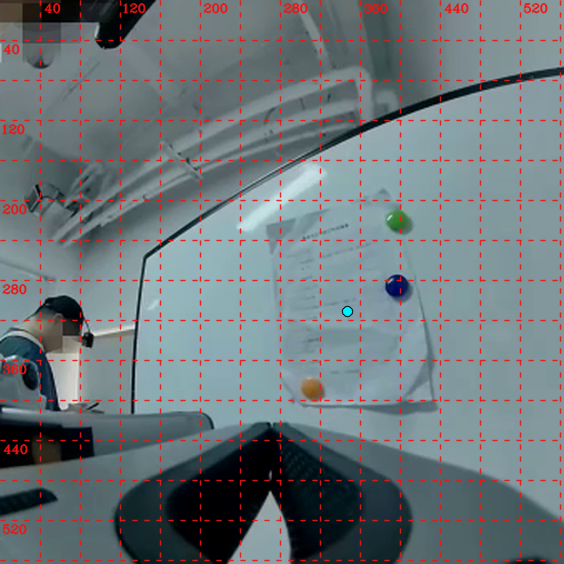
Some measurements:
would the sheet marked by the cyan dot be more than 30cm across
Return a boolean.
false
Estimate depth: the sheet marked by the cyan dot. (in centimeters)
Maybe 32.6cm.
